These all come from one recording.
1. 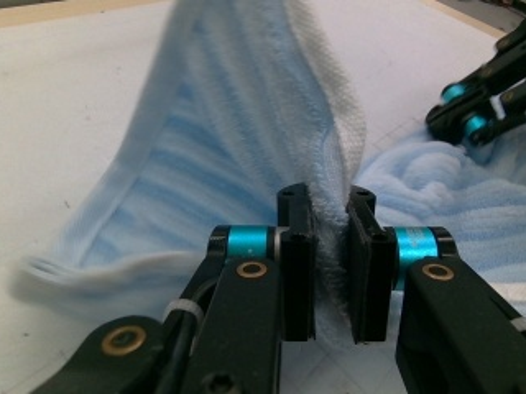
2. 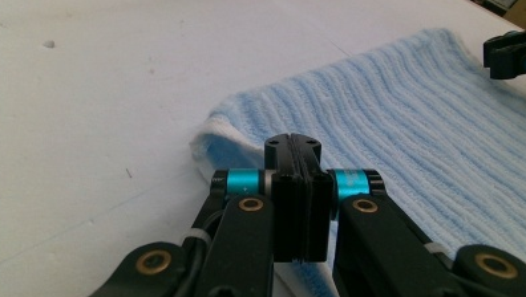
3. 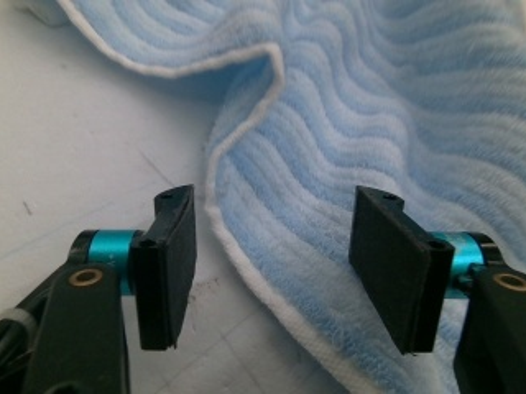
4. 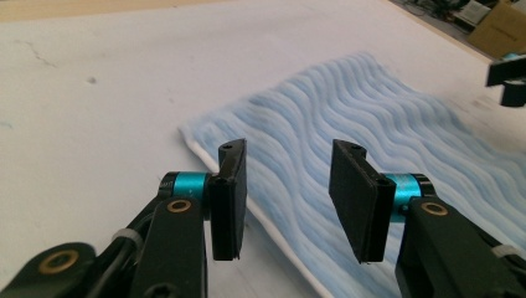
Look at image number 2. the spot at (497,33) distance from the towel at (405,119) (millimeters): 288
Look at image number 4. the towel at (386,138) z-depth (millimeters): 226
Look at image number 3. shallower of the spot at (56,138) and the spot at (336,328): spot at (336,328)
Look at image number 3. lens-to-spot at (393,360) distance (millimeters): 88
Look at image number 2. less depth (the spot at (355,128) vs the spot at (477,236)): spot at (477,236)
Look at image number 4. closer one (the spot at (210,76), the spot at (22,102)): spot at (22,102)
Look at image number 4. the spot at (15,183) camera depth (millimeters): 137
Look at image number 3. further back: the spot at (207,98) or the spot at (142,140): spot at (207,98)
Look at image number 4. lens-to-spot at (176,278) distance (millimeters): 48
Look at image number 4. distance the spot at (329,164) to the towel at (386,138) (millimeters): 68
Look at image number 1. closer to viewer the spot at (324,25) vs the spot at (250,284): spot at (250,284)
